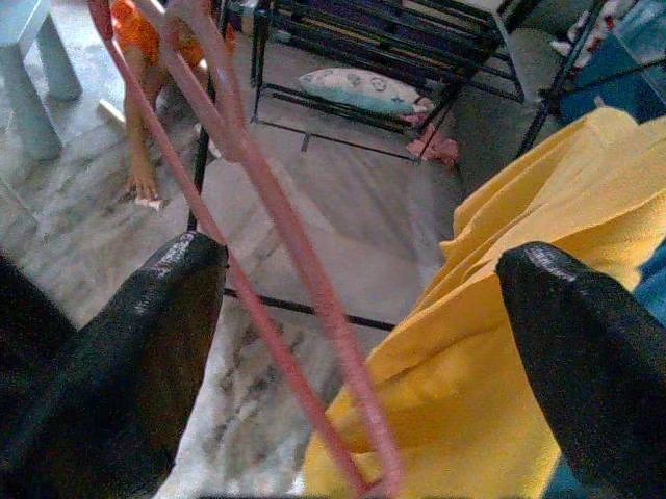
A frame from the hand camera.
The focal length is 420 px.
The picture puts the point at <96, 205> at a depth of 977 millimeters.
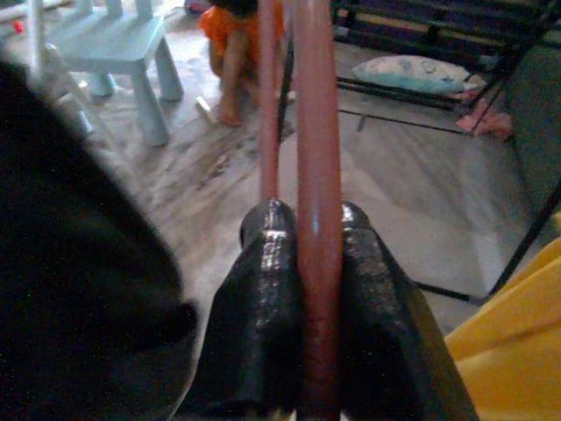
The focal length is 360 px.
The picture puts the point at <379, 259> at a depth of 65 millimeters.
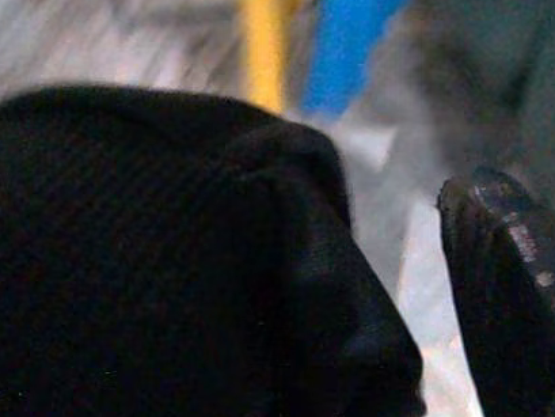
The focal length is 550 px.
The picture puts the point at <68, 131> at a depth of 68 millimeters.
